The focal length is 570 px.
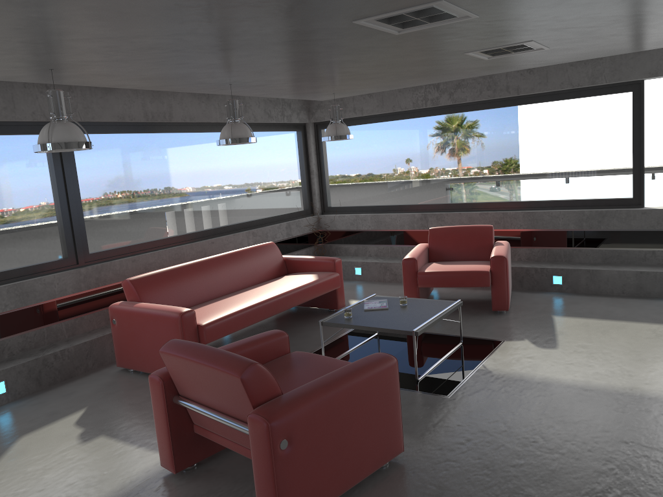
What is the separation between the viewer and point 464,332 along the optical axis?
230 inches

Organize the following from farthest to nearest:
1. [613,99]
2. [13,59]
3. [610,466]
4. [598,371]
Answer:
1. [613,99]
2. [598,371]
3. [13,59]
4. [610,466]

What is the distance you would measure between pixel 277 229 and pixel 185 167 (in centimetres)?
182

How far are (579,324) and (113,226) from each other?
508cm

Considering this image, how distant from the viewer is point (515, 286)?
291 inches

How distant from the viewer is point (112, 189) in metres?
6.38

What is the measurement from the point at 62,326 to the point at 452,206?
5262mm

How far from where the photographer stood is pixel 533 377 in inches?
181

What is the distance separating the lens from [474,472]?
333cm

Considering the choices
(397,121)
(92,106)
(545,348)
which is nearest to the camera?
(545,348)

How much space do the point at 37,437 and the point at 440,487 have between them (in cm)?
299

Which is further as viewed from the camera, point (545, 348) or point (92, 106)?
point (92, 106)

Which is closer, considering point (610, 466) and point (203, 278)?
point (610, 466)

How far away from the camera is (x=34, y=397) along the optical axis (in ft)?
16.7

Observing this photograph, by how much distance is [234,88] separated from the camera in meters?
5.80

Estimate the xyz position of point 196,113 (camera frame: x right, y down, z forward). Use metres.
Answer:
(-1.69, -1.69, 7.19)

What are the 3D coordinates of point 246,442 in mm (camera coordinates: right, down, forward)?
(-470, 1071, 3170)

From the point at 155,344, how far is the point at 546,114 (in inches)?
217

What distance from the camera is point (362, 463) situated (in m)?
3.24

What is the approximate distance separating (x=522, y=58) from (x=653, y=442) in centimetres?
354

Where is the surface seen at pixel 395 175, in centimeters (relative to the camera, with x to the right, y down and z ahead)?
(98, -111, 870)

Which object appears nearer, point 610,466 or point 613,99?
point 610,466

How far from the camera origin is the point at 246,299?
5858 mm
